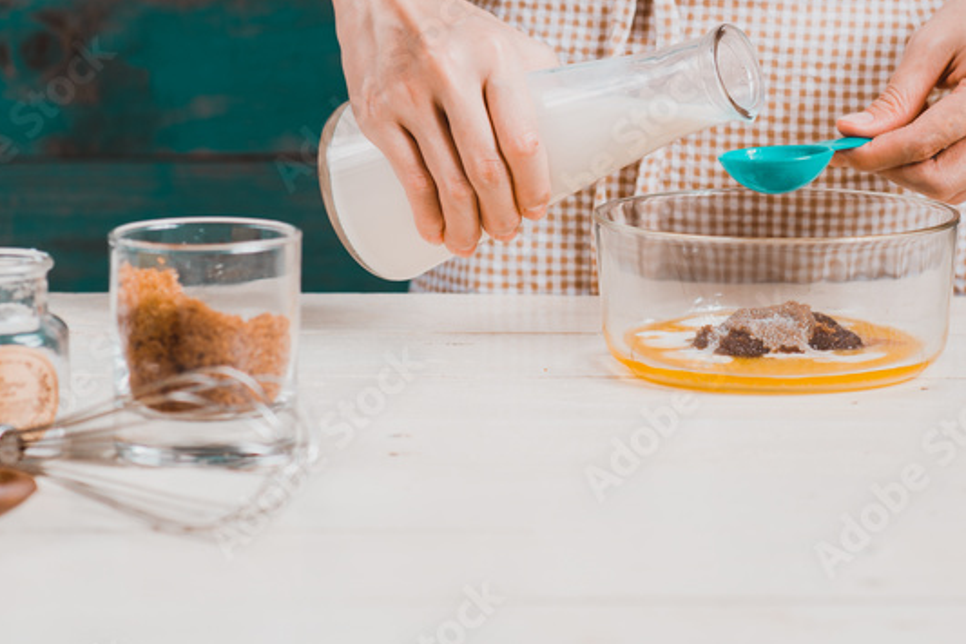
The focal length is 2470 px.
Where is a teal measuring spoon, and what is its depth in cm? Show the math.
Position in the image: (783, 164)
Edge pixels: (729, 173), (870, 138)
Span in the image = sqrt((870 - 729)^2 + (173 - 138)^2) = 145 px
Physical span ≈ 6.8 cm
Distance = focal length * physical span / span in the image = 2470 * 6.8 / 145 = 115.8 cm
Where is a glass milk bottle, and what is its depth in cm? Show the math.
Position in the image: (569, 136)
Edge pixels: (330, 216), (758, 60)
Span in the image = sqrt((758 - 330)^2 + (216 - 60)^2) = 456 px
Physical span ≈ 20.3 cm
Distance = focal length * physical span / span in the image = 2470 * 20.3 / 456 = 110.0 cm
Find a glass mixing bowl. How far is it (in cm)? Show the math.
Position in the image: (776, 269)
Edge pixels: (602, 287), (950, 287)
Span in the image = 950 - 602 = 348 px
Physical span ≈ 15.4 cm
Distance = focal length * physical span / span in the image = 2470 * 15.4 / 348 = 109.3 cm
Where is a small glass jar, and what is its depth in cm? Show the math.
Position in the image: (207, 303)
Edge pixels: (111, 280), (298, 325)
Span in the image = sqrt((298 - 111)^2 + (325 - 280)^2) = 192 px
Physical span ≈ 7.7 cm
Distance = focal length * physical span / span in the image = 2470 * 7.7 / 192 = 99.1 cm
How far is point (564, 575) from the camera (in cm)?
88.3
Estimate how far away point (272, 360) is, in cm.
100.0
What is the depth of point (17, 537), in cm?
91.2
